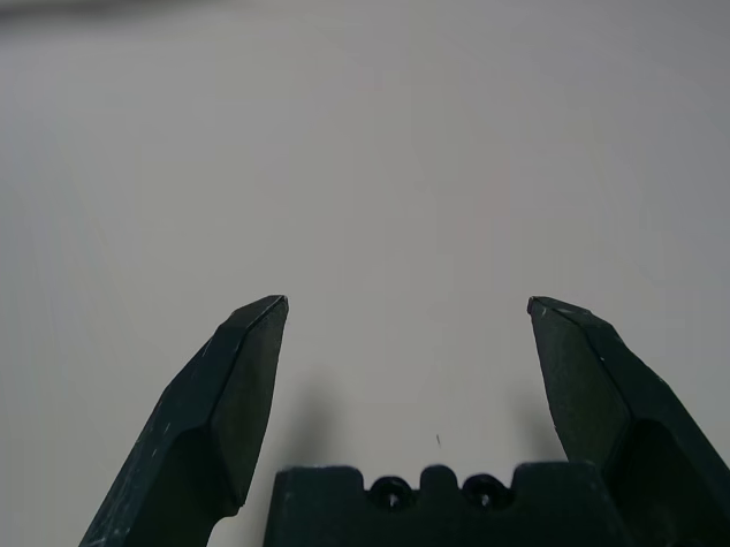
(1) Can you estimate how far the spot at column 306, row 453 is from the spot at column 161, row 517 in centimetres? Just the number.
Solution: 6.9
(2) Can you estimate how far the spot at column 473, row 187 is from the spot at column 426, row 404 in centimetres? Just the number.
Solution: 13.1
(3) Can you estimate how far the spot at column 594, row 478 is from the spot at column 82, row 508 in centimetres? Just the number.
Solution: 12.3
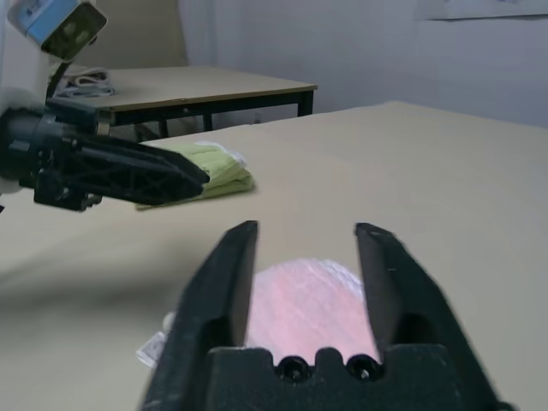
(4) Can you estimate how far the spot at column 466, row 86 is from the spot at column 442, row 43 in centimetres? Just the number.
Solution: 17.0
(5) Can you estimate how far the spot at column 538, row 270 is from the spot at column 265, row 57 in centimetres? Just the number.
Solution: 187.4
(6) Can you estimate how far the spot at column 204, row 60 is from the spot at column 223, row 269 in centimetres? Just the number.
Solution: 273.9
